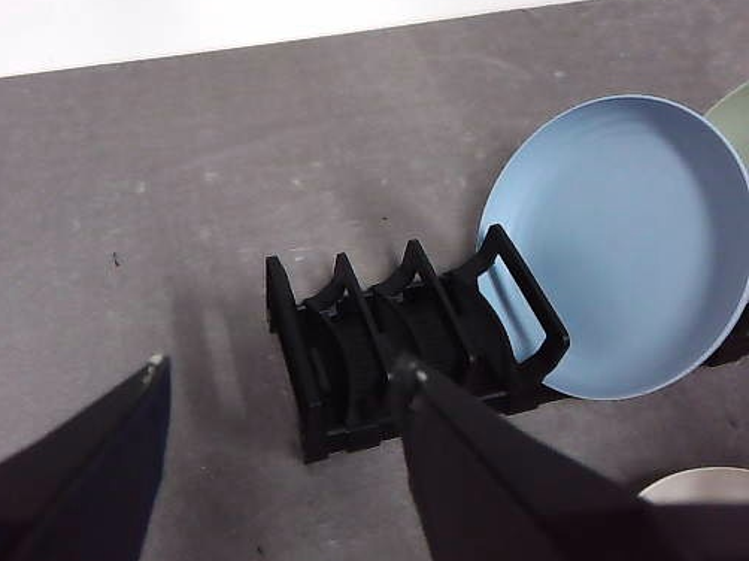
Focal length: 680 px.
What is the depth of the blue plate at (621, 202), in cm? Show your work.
Physical span ≈ 19.5 cm
Opposite edges: (571, 109), (687, 370)
Span in pixels = sqrt((687 - 571)^2 + (370 - 109)^2) = 286 px
Depth = focal length * physical span / span in pixels = 680 * 19.5 / 286 = 46.4 cm
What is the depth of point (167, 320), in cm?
54.2
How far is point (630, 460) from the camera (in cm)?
46.7
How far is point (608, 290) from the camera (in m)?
0.467
